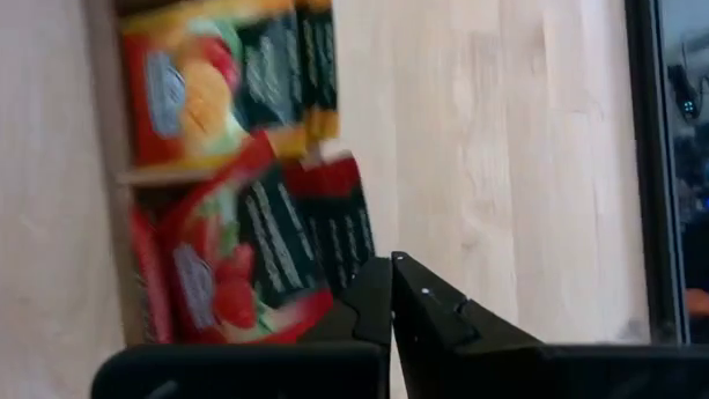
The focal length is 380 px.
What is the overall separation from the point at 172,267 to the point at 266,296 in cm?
4.1

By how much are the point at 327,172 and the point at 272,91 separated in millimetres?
38

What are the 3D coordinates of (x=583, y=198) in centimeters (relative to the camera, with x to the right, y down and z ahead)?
(18.8, -0.1, 30.7)

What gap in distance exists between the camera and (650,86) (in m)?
0.339

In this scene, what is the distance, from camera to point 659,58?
0.339 meters

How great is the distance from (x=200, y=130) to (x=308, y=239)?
0.204 ft

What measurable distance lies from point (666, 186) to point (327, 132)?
34.6 cm

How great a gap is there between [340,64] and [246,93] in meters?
0.095

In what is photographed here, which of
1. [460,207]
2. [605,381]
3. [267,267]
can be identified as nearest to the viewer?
[605,381]

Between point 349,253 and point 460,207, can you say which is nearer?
point 349,253

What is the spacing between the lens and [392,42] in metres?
0.239

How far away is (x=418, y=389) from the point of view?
7.8 centimetres

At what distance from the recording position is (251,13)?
14.0 centimetres

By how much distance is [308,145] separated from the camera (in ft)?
0.454

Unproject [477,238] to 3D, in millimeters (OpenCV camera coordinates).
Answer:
(83, 27, 256)

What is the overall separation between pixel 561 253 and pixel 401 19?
21.1 cm

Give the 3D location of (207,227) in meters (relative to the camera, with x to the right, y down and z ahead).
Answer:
(-0.053, 0.010, 0.136)

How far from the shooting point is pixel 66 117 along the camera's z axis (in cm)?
16.2

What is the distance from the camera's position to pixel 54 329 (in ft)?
0.505

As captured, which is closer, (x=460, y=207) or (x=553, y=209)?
(x=460, y=207)

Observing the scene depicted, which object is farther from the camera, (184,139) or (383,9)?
(383,9)

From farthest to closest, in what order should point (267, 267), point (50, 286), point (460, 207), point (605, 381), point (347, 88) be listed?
point (460, 207), point (347, 88), point (50, 286), point (267, 267), point (605, 381)

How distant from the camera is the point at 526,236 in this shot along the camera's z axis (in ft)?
0.906
